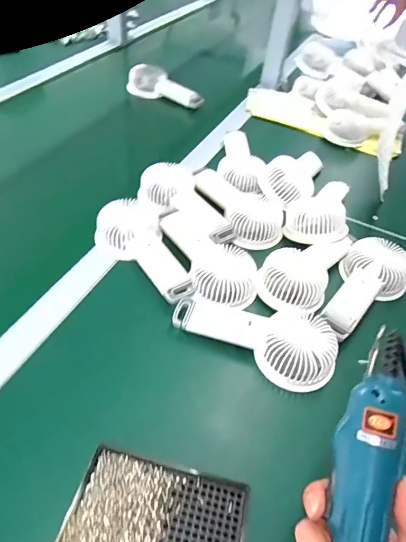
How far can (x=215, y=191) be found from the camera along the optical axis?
60.8cm

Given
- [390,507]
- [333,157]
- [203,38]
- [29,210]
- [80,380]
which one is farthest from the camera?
[203,38]

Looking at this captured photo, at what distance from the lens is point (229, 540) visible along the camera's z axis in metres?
0.311

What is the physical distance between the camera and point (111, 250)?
20.10 inches

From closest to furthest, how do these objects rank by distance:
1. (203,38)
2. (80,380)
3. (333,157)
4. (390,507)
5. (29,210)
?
1. (390,507)
2. (80,380)
3. (29,210)
4. (333,157)
5. (203,38)

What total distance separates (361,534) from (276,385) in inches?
6.90

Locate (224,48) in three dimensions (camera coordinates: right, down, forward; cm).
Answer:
(10.0, -100.7, 177.5)

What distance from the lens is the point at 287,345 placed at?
415 mm

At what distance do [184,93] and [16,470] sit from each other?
0.736 metres

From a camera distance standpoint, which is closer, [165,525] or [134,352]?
[165,525]

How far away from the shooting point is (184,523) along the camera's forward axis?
1.035ft

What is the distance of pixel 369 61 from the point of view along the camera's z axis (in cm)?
93.3

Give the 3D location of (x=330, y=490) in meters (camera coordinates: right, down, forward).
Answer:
(0.088, 0.151, 0.270)

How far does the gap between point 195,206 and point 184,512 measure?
388mm

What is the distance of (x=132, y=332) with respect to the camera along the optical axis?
54.5cm

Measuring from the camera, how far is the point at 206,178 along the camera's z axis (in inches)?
24.89

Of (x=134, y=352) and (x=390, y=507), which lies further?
(x=134, y=352)

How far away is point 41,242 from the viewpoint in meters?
0.558

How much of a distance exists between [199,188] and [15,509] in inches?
18.50

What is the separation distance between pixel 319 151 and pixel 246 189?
26.1 centimetres

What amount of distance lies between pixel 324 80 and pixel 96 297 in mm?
723

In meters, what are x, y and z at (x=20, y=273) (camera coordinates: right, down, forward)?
(-0.236, 0.003, 0.508)

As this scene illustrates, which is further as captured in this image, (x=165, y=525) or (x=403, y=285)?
(x=403, y=285)
